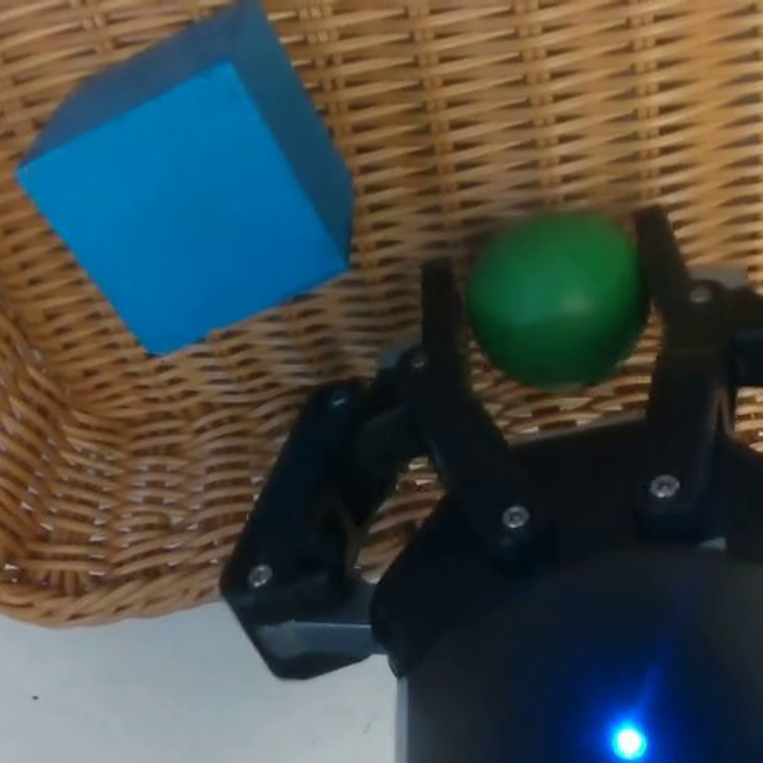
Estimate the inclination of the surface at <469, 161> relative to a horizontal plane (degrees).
0
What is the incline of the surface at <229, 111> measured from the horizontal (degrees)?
11
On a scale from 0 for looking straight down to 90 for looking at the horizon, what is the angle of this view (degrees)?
38
